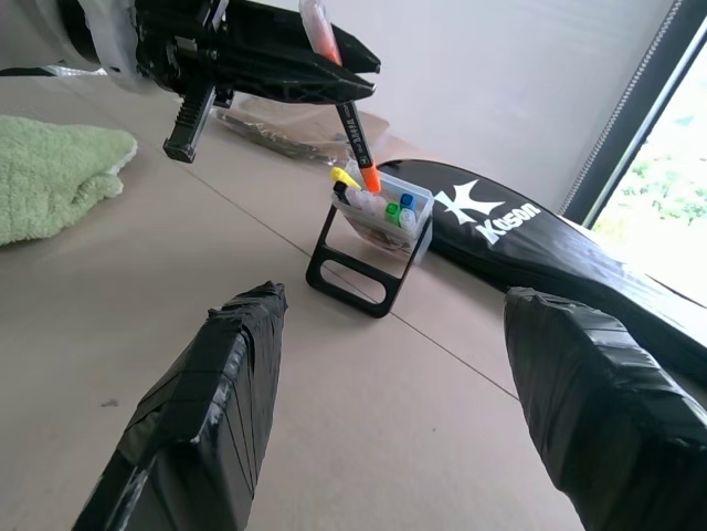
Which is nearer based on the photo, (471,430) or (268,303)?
(268,303)

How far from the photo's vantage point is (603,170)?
0.628 meters

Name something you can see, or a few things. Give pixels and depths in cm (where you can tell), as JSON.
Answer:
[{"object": "blue cap", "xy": [405, 202], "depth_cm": 27.6}, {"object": "pen holder", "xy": [370, 238]}]

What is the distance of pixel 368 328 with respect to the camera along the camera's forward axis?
0.319 metres

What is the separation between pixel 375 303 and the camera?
0.313m

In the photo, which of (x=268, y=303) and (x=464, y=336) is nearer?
(x=268, y=303)

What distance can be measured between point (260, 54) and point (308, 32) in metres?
0.026

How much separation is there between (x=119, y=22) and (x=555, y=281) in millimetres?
336

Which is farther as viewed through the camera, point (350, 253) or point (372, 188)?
point (350, 253)

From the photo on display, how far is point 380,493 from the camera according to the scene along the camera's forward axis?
222mm

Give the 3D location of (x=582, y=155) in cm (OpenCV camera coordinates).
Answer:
(35.0, -16.4, 64.0)

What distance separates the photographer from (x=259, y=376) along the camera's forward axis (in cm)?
7.6

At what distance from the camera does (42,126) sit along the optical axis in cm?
34.8

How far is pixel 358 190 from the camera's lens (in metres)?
0.284

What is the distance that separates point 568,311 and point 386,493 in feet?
0.602

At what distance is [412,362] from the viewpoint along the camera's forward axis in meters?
0.301

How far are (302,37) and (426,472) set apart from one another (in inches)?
9.23

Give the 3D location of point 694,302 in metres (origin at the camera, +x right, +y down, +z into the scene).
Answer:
(0.306, 0.032, 0.378)
